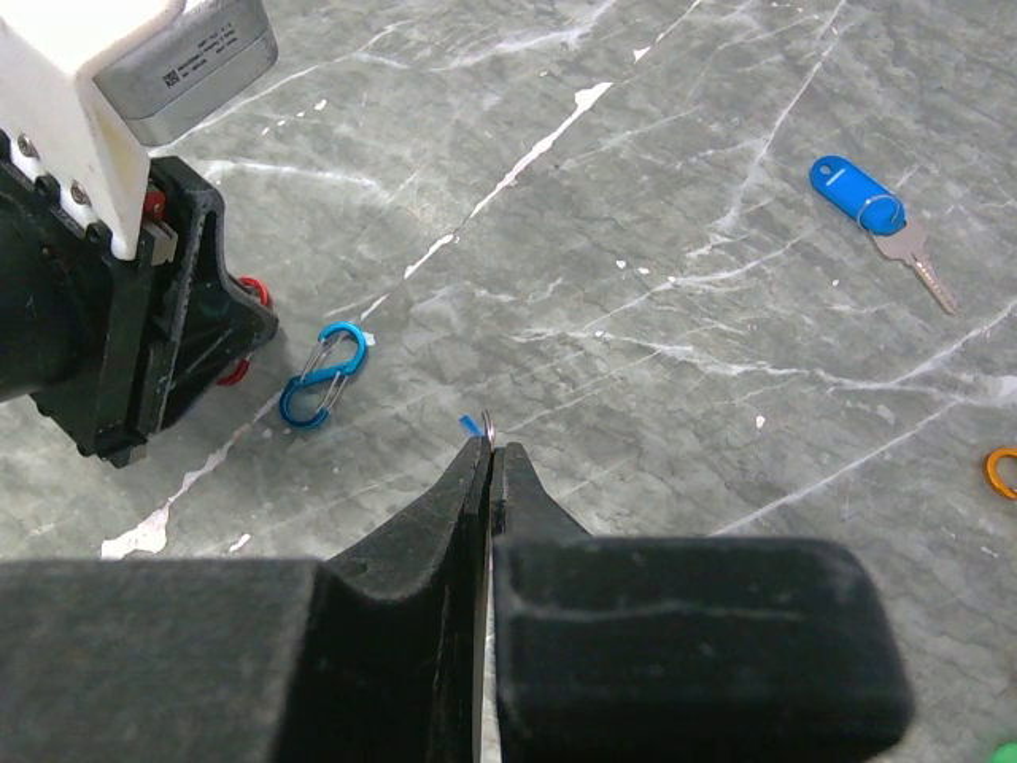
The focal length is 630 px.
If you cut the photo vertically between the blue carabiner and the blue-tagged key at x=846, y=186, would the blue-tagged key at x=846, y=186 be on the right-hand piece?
yes
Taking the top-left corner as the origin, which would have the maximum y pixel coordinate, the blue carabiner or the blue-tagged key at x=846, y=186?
the blue carabiner
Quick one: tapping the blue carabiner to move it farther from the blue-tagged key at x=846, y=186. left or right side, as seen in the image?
right
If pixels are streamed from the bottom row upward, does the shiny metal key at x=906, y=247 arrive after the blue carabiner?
yes
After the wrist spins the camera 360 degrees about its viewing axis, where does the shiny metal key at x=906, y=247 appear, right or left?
right
